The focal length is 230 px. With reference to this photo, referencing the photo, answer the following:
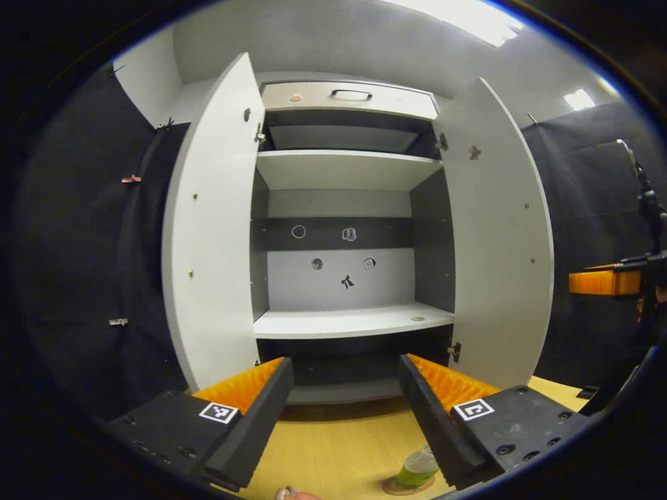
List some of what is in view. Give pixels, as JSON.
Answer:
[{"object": "bottle", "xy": [418, 468]}]

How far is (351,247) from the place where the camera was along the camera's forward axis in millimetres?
698

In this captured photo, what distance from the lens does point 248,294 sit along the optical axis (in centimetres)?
40.9

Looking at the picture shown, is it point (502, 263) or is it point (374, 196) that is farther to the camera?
point (374, 196)

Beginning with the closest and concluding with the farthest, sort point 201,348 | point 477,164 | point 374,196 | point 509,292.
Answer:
1. point 201,348
2. point 509,292
3. point 477,164
4. point 374,196

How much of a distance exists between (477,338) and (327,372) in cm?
40.8

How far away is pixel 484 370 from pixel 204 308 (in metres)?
0.512

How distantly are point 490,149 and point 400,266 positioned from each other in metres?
0.491

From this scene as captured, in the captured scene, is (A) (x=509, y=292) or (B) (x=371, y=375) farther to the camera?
(B) (x=371, y=375)

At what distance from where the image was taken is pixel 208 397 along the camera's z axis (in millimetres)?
75

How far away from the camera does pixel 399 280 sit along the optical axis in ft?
2.289

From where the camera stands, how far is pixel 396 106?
49.0 cm

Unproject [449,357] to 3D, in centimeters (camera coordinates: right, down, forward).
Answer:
(28.3, 29.9, 43.7)

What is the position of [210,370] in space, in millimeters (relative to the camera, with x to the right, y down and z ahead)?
(-164, 178, 223)

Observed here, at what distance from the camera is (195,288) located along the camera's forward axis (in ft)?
0.754

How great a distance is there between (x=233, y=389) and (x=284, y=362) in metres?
0.049

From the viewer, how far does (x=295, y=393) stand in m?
0.423

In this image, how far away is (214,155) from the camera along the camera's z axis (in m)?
0.265
